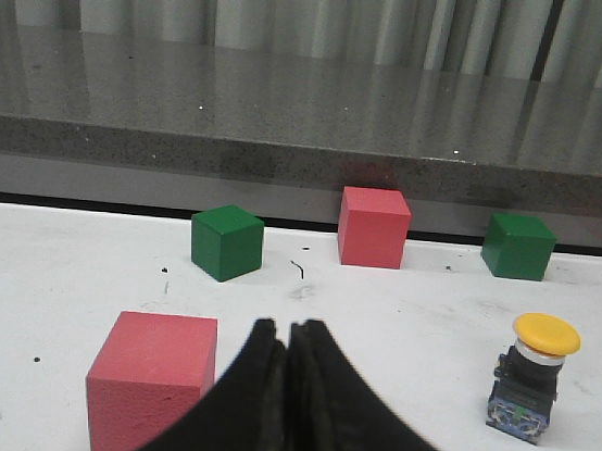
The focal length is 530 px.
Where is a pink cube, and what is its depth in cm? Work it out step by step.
Pixel: (375, 216)
Edges: (370, 265), (377, 189)
Apparent size = √((377 − 370)² + (265 − 189)²) = 76 px
Real size ≈ 7.8 cm
Depth = focal length × real size ÷ apparent size = 530 × 7.8 ÷ 76 = 54.4 cm
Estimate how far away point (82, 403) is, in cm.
33.3
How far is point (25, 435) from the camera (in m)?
0.307
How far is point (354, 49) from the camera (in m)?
1.131
